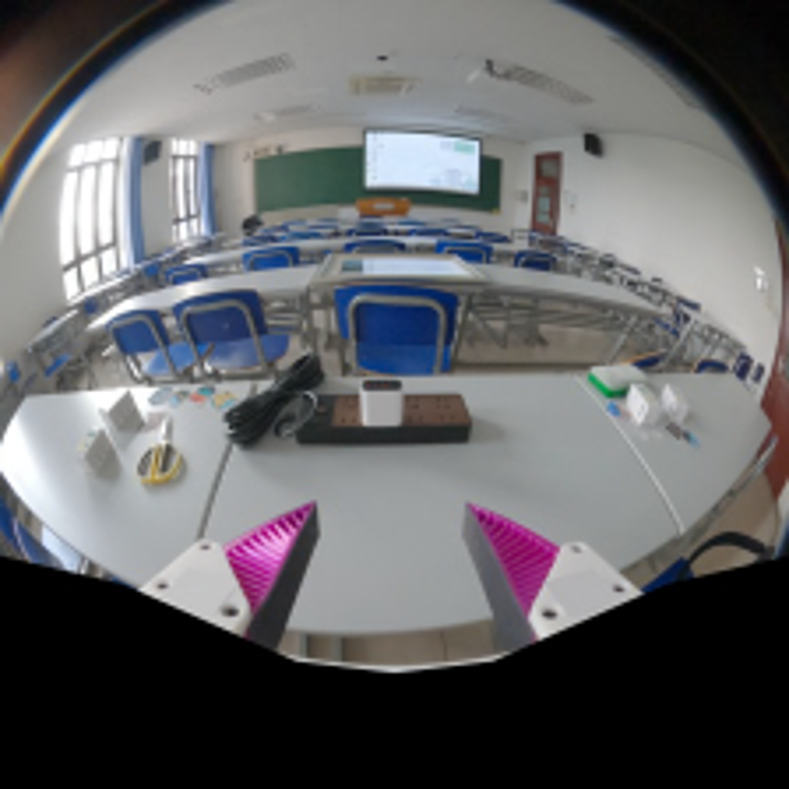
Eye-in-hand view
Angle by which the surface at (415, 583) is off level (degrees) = 0°
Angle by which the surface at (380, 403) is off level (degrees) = 85°
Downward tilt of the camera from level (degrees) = 36°
